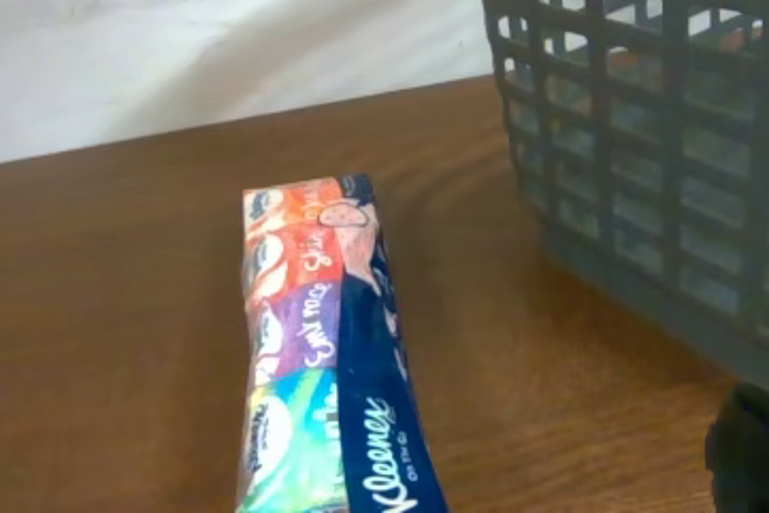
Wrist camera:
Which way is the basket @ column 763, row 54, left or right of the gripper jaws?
Right.
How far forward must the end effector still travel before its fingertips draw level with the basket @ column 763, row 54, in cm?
13.4cm.
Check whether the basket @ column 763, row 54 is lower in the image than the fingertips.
No.
